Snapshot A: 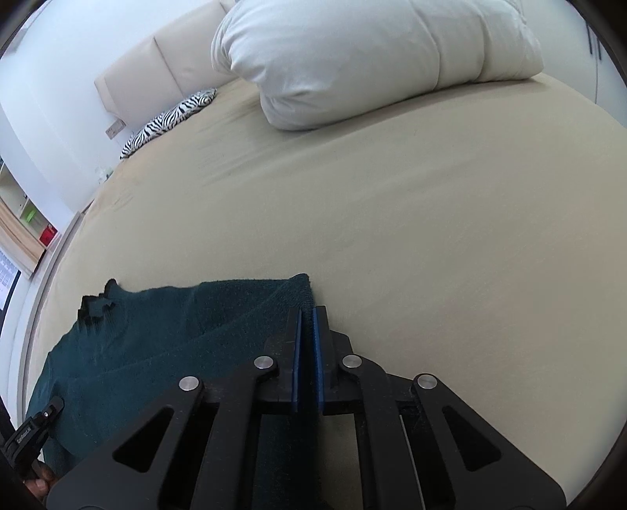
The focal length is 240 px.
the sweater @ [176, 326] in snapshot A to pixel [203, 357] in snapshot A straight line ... 3.8 cm
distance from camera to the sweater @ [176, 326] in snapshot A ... 14.7 cm
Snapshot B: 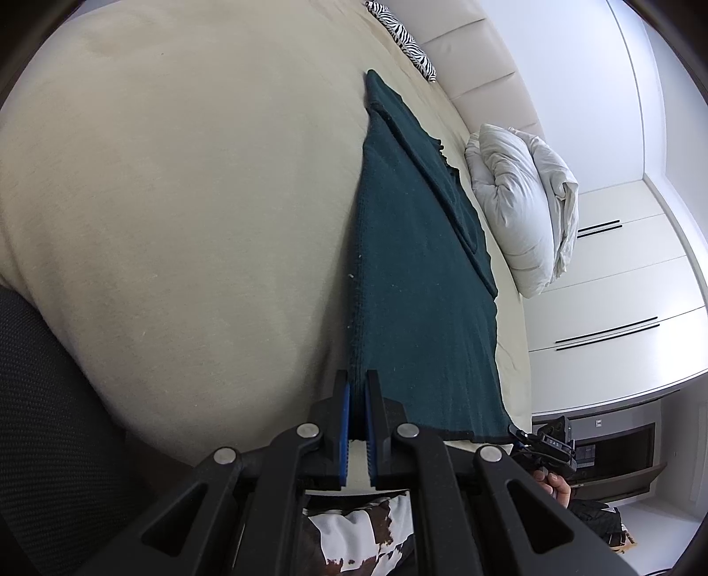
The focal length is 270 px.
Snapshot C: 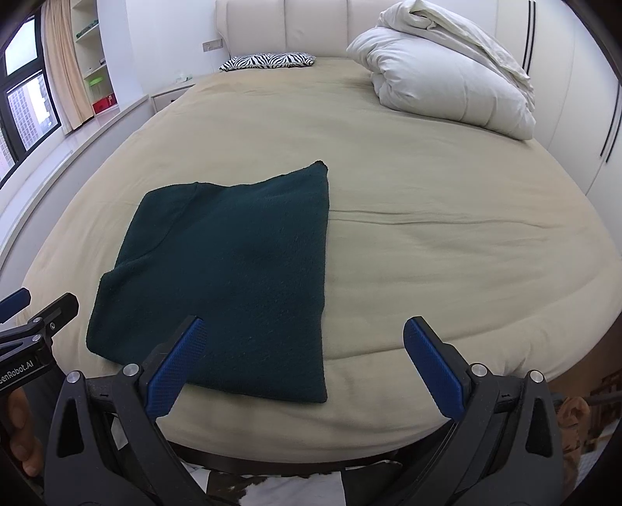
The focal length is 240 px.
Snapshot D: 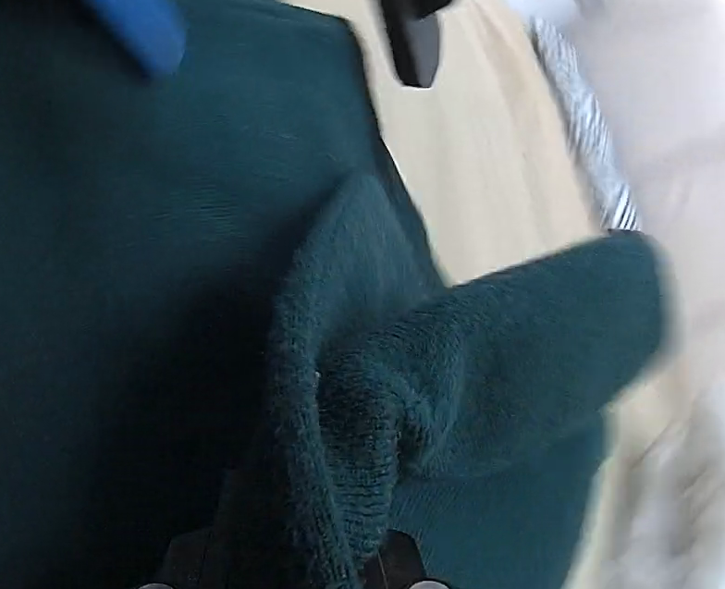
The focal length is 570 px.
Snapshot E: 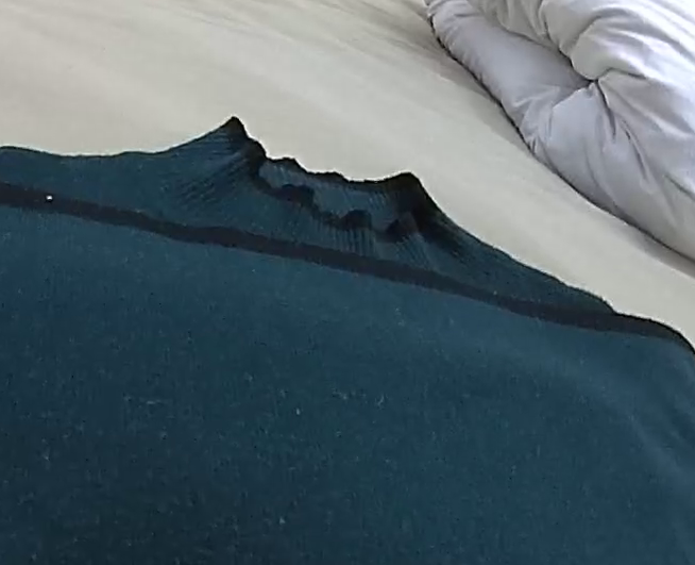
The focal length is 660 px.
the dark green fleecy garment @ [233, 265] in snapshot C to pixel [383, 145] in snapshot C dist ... 34.8 cm
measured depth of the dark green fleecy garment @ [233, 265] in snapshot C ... 23.8 cm
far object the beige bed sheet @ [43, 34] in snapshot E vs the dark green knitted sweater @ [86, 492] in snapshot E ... The beige bed sheet
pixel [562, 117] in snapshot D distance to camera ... 118.3 cm
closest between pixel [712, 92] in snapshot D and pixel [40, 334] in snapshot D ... Pixel [40, 334] in snapshot D
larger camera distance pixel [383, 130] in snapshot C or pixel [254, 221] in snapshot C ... Pixel [383, 130] in snapshot C
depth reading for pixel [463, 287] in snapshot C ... 21.9 cm
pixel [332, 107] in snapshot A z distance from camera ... 25.1 cm
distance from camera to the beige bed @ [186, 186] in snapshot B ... 9.6 cm
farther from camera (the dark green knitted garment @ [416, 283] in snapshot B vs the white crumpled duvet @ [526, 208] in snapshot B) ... The white crumpled duvet
